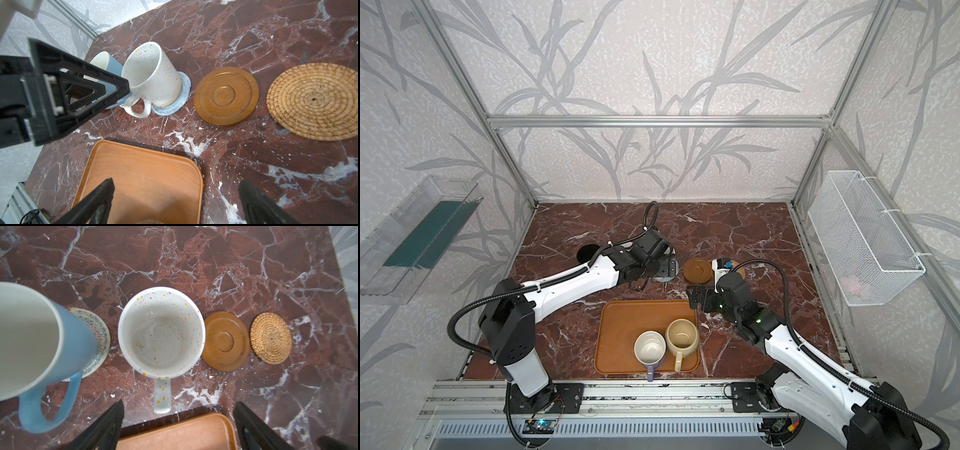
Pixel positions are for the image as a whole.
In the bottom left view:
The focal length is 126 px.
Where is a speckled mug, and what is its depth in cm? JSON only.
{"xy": [161, 332], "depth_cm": 22.4}
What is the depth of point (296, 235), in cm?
34.4
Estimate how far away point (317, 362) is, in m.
0.299
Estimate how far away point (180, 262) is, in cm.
25.7
